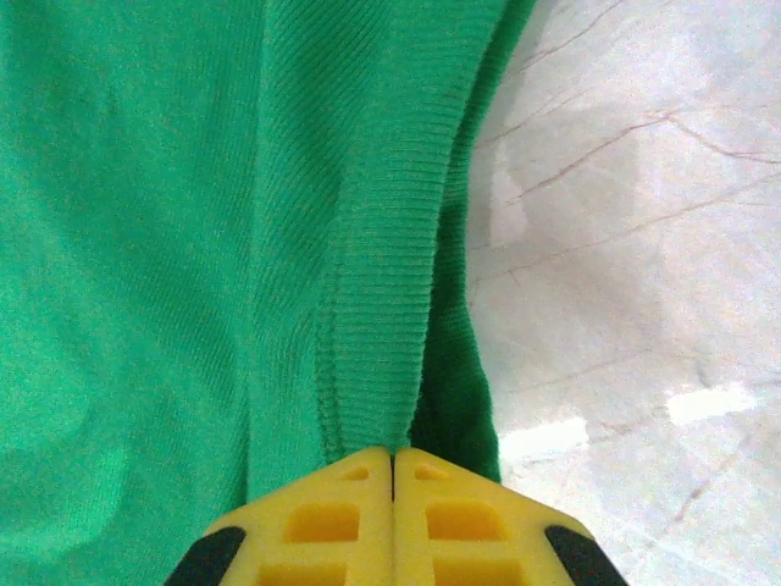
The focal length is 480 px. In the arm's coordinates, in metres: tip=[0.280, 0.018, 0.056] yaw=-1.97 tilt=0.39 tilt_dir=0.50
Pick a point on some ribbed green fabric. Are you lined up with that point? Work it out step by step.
Ribbed green fabric: pixel (234, 173)
Spot straight below the gripper: (430, 404)
Gap right in the picture ≈ -0.058 m
Gap up in the picture ≈ 0.059 m
Picture right, in the arm's axes = (cos(yaw), sin(yaw)) = (cos(-1.97), sin(-1.97)) = (-0.389, -0.921)
Picture up, in the arm's axes = (-sin(yaw), cos(yaw)) = (0.921, -0.389)
Move = gap right * picture right + gap up * picture up = -0.058 * (-0.389, -0.921) + 0.059 * (0.921, -0.389) = (0.077, 0.030) m
New position = tip + move = (0.280, 0.018) + (0.077, 0.030) = (0.357, 0.048) m
Length of the move = sqrt(0.077^2 + 0.030^2) = 0.083 m
Lined up (within 0.02 m)? 0.083 >= 0.02, so no
